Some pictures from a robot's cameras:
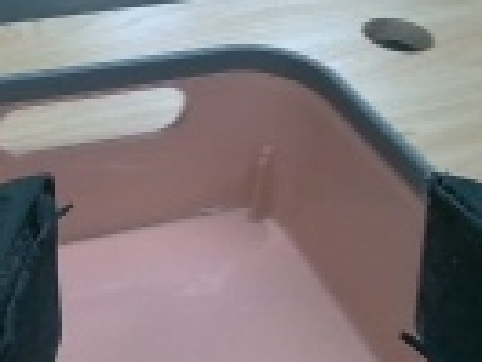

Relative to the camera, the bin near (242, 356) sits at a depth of 32cm.
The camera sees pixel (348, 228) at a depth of 33cm.
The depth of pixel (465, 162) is 46cm.
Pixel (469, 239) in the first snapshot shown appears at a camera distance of 9cm.
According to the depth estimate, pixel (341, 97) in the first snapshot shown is 33cm from the camera.
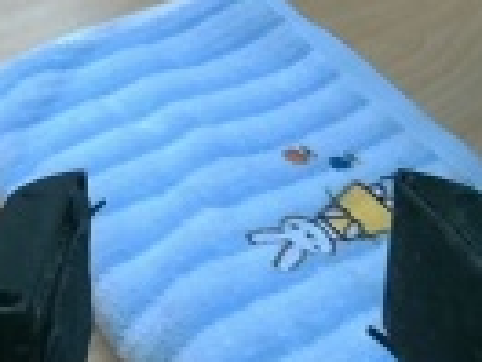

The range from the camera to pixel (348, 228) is 27cm.
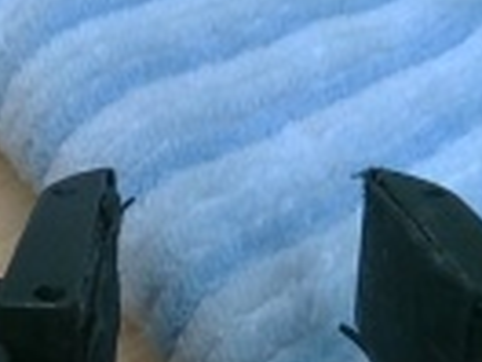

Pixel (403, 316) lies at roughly 9cm from the camera.
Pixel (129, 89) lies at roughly 14cm from the camera.
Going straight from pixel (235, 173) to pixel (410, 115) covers 4cm.
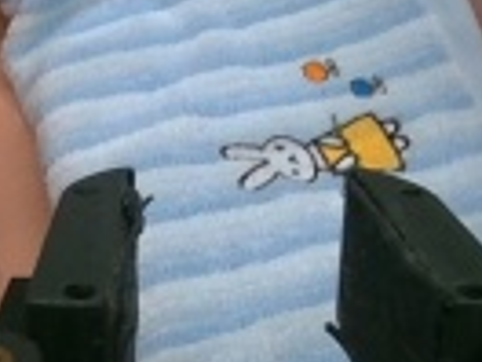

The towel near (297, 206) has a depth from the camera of 24cm.
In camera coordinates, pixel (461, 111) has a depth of 27cm.
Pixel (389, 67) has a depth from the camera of 27cm.
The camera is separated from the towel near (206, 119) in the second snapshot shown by 30cm.
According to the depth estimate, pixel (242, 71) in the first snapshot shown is 35cm from the camera.
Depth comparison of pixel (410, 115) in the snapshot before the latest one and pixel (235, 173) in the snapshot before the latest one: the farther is pixel (410, 115) in the snapshot before the latest one.
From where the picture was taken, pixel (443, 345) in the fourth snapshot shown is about 8cm away.
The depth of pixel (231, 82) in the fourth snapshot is 26cm.
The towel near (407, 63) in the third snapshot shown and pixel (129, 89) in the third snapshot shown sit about 6cm from each other.
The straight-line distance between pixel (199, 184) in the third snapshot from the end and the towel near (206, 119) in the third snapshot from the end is 4cm.
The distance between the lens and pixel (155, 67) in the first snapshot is 33cm.
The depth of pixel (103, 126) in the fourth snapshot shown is 25cm.
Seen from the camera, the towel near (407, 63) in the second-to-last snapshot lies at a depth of 16cm.
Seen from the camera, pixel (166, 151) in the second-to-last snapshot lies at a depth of 13cm.
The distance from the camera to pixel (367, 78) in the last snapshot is 27cm.
